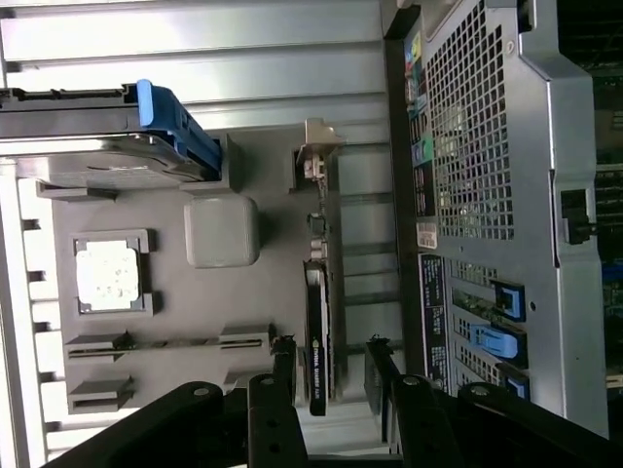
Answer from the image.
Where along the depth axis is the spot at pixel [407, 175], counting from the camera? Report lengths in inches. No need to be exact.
11

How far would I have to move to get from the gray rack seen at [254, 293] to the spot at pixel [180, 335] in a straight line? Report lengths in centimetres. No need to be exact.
6

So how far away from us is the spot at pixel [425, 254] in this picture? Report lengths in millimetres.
285

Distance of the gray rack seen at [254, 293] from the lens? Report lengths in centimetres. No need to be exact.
29

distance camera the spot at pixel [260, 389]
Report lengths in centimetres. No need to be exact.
10

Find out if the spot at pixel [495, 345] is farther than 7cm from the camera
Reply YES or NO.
YES.

